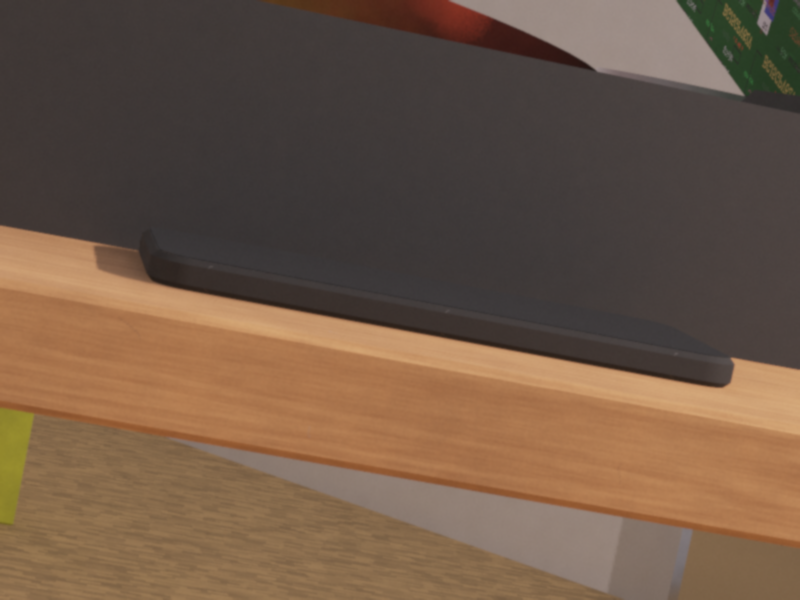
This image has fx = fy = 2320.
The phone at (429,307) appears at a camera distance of 23.0 inches.
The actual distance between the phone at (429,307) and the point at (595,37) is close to 143.7 inches.
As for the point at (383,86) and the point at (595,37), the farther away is the point at (595,37).
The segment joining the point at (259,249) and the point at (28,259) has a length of 3.3 inches.
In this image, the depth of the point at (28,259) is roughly 22.5 inches.
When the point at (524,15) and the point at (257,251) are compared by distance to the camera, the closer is the point at (257,251).
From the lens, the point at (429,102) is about 26.1 inches away.
